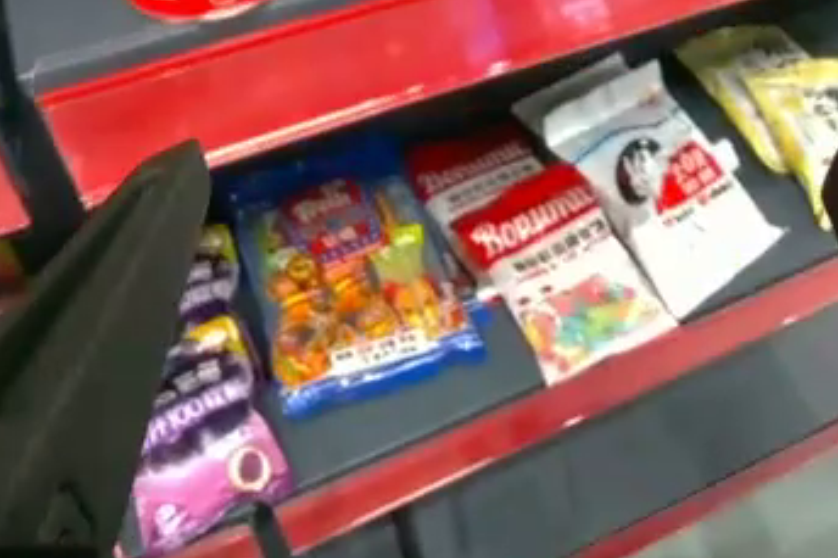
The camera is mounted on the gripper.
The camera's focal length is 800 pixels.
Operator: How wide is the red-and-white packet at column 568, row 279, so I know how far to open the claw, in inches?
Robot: Approximately 4.2 in
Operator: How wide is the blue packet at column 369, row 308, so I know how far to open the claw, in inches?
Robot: Approximately 6.1 in
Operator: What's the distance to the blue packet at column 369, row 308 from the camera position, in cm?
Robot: Approximately 63.5 cm
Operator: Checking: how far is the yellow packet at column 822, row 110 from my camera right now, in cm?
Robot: Approximately 79.6 cm
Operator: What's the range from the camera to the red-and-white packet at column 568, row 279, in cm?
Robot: Approximately 65.9 cm
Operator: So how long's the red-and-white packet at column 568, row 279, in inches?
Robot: Approximately 6.6 in
